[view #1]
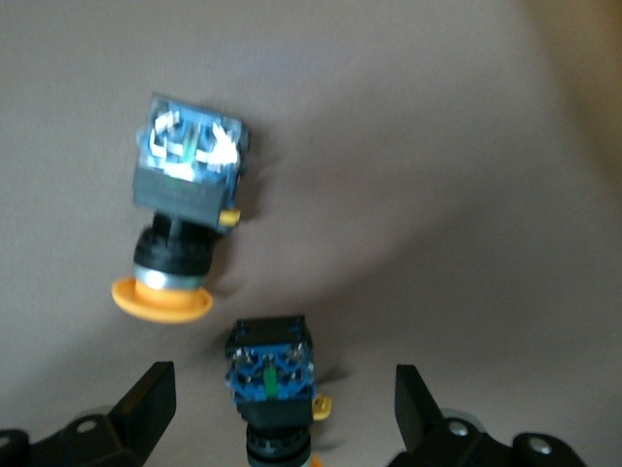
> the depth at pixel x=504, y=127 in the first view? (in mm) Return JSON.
{"answer_mm": 161}
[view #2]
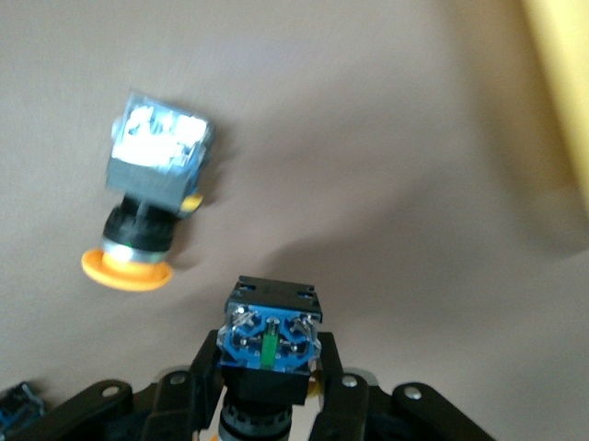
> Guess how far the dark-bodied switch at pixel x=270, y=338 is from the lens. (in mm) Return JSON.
{"answer_mm": 126}
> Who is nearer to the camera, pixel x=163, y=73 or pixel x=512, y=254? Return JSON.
{"answer": "pixel x=163, y=73"}
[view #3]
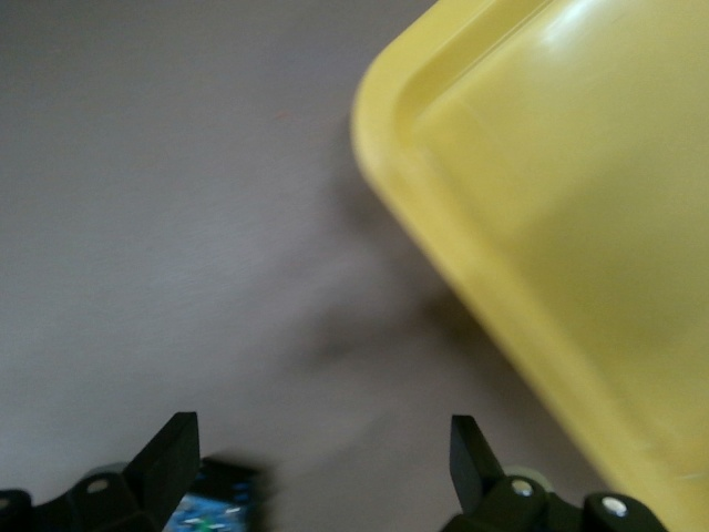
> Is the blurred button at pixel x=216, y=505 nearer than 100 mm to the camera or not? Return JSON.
{"answer": false}
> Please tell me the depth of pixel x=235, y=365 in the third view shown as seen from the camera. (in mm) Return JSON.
{"answer_mm": 217}
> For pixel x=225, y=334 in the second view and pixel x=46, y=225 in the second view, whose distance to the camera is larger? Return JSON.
{"answer": "pixel x=46, y=225 in the second view"}
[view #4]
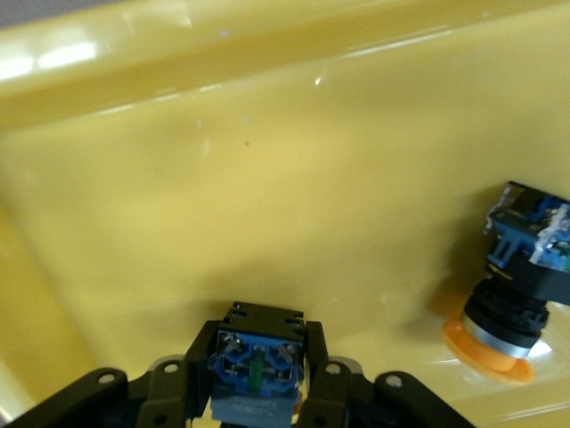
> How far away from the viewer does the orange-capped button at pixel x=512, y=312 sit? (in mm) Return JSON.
{"answer_mm": 140}
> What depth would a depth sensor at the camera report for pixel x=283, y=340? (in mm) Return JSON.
{"answer_mm": 131}
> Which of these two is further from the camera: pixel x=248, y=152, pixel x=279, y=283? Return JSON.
{"answer": "pixel x=279, y=283"}
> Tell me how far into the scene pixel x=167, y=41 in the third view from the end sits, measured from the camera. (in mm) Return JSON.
{"answer_mm": 163}
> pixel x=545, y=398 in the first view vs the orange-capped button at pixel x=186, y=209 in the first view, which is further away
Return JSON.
{"answer": "pixel x=545, y=398 in the first view"}
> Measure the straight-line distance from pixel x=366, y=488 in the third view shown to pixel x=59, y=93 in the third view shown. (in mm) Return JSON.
{"answer_mm": 249}
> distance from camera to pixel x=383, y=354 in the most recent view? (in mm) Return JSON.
{"answer_mm": 178}
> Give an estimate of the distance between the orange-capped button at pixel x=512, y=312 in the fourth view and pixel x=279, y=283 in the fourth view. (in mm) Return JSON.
{"answer_mm": 98}
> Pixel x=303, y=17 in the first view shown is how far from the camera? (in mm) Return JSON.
{"answer_mm": 151}
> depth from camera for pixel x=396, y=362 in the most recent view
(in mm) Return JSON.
{"answer_mm": 181}
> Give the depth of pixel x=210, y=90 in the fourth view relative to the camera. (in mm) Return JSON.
{"answer_mm": 123}
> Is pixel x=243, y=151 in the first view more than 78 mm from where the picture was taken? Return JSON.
{"answer": true}
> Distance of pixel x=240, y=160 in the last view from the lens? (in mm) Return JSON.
{"answer_mm": 134}
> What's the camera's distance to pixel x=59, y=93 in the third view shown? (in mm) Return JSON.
{"answer_mm": 206}
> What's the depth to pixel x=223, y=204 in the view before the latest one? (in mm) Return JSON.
{"answer_mm": 206}
